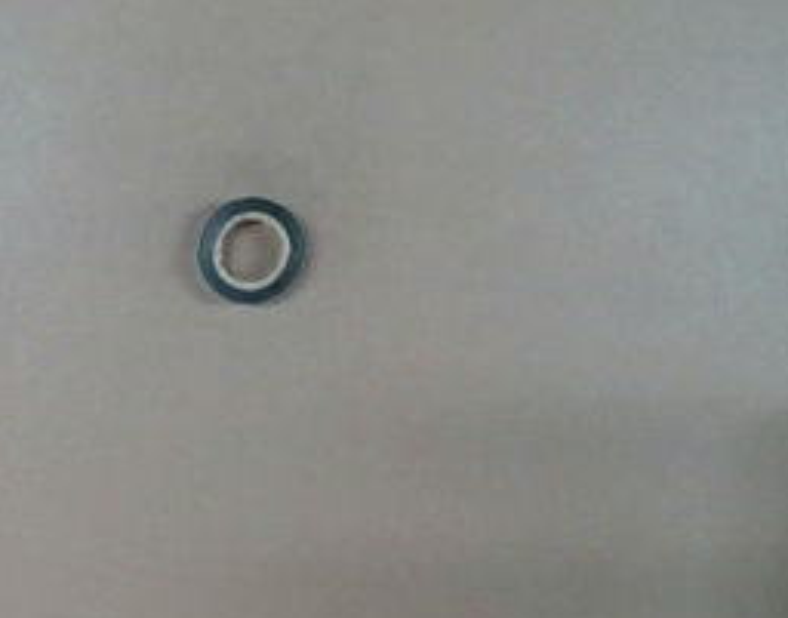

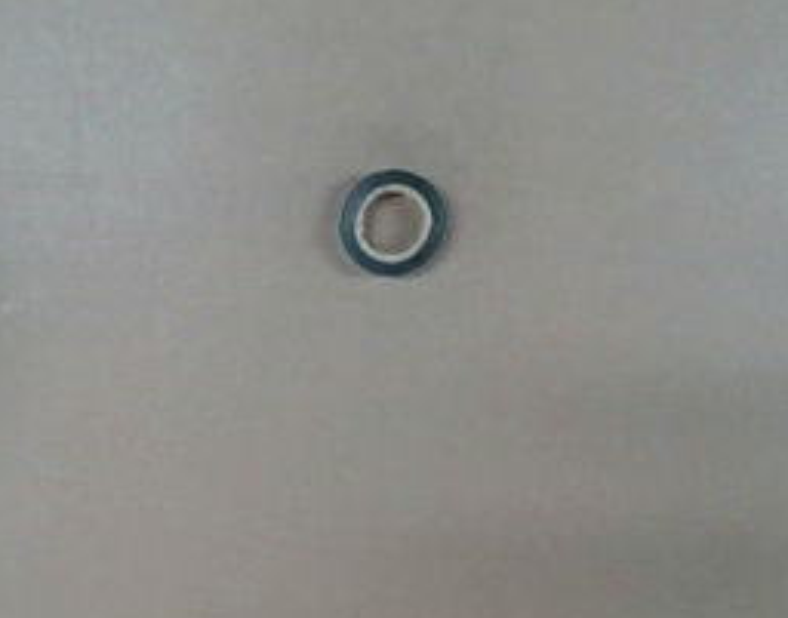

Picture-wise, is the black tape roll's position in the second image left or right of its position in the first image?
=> right
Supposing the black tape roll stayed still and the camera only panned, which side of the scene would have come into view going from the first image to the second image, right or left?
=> left
